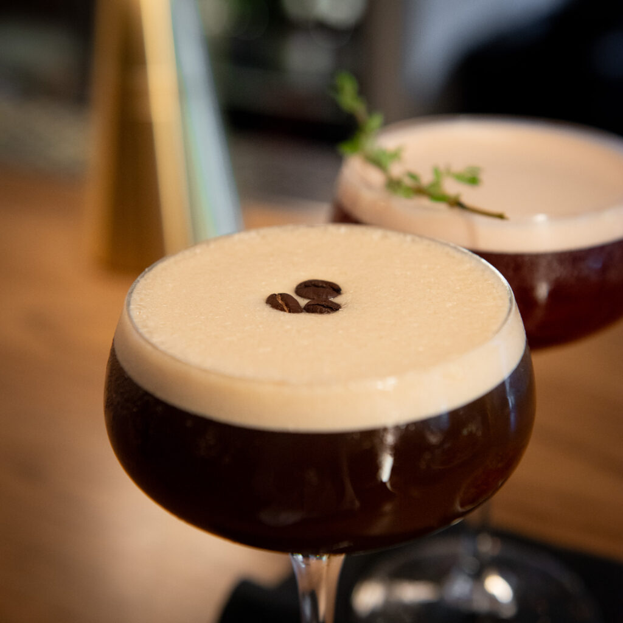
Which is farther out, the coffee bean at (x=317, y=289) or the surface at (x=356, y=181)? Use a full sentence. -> In this photo, of the coffee bean at (x=317, y=289) and the surface at (x=356, y=181), the more distant one is the surface at (x=356, y=181).
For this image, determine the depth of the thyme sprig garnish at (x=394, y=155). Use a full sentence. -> The distance from the camera to the thyme sprig garnish at (x=394, y=155) is 35.2 centimetres.
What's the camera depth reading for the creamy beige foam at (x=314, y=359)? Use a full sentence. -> Relative to the camera, the creamy beige foam at (x=314, y=359) sits at a depth of 25.0 centimetres.
